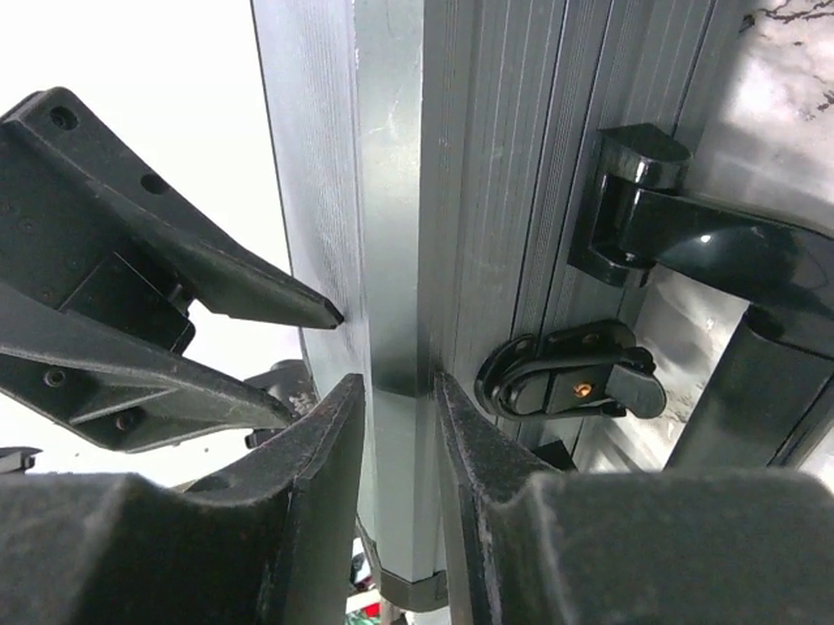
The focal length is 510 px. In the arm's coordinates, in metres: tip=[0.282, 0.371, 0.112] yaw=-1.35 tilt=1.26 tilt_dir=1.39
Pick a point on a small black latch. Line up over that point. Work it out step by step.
Small black latch: pixel (589, 370)
Where the gripper would land: (481, 365)
Error right in the image ≈ 0.010 m
Error up in the image ≈ -0.003 m
Image right, in the arm's axes = (cos(yaw), sin(yaw)) = (cos(-1.35), sin(-1.35)) = (0.219, -0.976)
Image up, in the arm's axes = (-sin(yaw), cos(yaw)) = (0.976, 0.219)
Move = error right × image right + error up × image up = 0.010 × (0.219, -0.976) + (-0.003) × (0.976, 0.219) = (-0.001, -0.010) m
Goal = tip + move = (0.282, 0.371) + (-0.001, -0.010) = (0.281, 0.361) m
Length of the move = √((-0.001)² + (-0.010)²) = 0.010 m
Lined up already (within 0.02 m)? 0.010 < 0.02, so yes
